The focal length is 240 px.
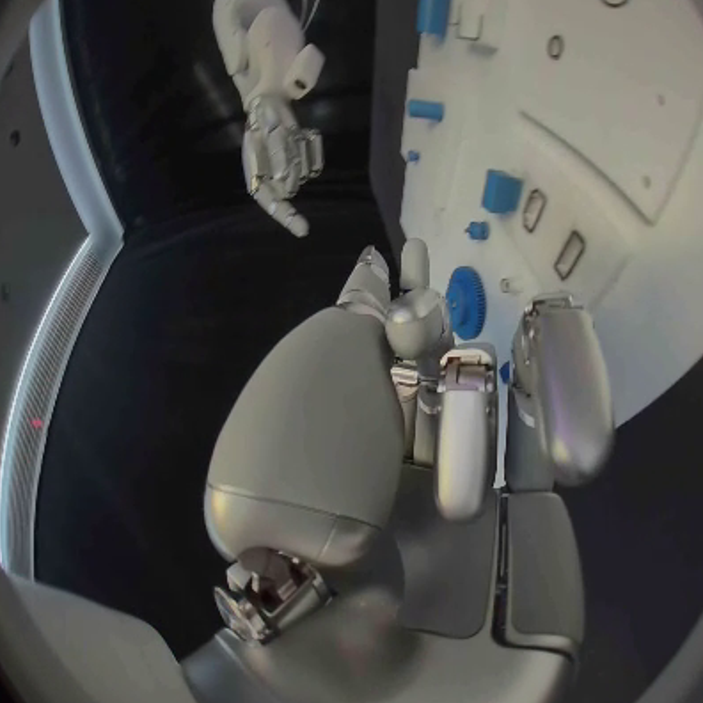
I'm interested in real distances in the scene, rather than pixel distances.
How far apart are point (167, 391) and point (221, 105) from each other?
92.8 cm

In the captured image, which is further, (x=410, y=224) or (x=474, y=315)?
(x=410, y=224)

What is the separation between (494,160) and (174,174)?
1412 mm

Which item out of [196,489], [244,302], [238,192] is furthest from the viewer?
[238,192]

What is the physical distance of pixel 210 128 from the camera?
0.793 m

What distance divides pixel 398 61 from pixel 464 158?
263mm

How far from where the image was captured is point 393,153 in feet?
1.295

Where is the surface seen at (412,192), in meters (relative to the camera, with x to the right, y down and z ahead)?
(0.094, -0.198, 0.334)

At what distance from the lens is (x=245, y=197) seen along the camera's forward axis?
102.9cm

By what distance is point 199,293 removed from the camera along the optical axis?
30.57 inches

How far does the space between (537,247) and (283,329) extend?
67.7 centimetres

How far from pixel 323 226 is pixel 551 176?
2.991ft

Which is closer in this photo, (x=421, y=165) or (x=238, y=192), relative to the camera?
(x=421, y=165)

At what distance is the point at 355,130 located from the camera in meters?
0.887

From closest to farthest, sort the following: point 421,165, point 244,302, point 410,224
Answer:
point 421,165
point 410,224
point 244,302

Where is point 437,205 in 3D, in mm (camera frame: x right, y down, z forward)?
(96, -132, 240)

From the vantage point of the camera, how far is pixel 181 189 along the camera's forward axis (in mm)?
971

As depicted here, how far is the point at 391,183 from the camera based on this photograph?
1.442 ft

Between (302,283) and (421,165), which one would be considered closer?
(421,165)

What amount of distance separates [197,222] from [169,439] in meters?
0.818

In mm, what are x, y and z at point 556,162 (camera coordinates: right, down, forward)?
(118, -85, 89)

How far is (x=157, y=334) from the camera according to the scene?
706 millimetres

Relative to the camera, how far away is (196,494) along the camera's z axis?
0.513 meters
